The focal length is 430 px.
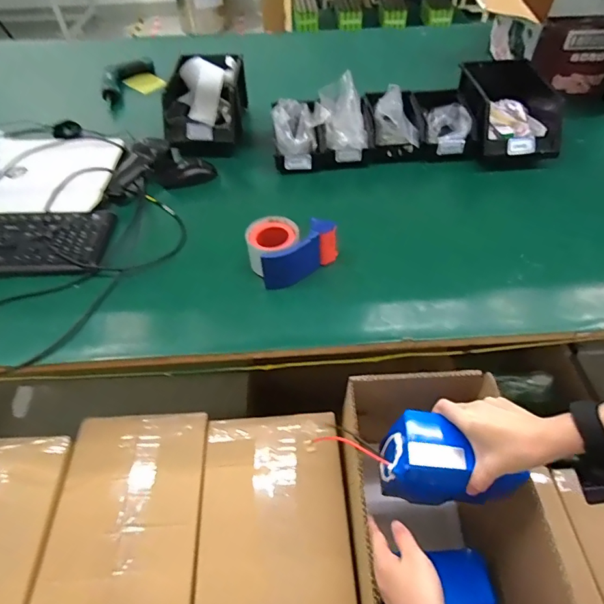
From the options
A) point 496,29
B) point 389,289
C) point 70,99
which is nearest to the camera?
point 389,289

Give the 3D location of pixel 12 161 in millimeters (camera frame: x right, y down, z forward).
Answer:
(-641, -312, 959)

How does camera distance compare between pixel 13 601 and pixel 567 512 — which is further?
pixel 567 512

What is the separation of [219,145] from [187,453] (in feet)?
2.19

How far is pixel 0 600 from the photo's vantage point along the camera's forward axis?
58.7 centimetres

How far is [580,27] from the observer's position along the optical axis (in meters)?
1.00

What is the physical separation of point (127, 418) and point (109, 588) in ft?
0.76

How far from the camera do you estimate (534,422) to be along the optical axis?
1.563 feet

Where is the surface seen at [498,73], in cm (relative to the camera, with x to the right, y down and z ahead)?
(44.9, -52.2, 98.9)

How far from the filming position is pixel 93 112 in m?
1.44

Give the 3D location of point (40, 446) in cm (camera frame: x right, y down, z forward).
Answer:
(-41.1, 22.7, 68.1)

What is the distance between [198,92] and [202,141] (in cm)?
12.6

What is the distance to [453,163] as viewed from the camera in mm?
939

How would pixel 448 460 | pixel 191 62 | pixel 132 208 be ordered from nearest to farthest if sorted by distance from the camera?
pixel 448 460
pixel 132 208
pixel 191 62

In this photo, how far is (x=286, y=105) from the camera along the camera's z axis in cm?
96.0

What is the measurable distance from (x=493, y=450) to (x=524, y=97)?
85.8cm

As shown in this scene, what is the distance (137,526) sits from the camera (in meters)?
0.61

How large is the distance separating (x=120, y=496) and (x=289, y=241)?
457mm

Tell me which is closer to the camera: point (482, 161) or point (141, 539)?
point (141, 539)

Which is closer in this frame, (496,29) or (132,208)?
(132,208)

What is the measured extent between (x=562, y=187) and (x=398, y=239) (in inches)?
15.52

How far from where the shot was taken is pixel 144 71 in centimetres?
124.2

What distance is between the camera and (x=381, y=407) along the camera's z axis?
689mm
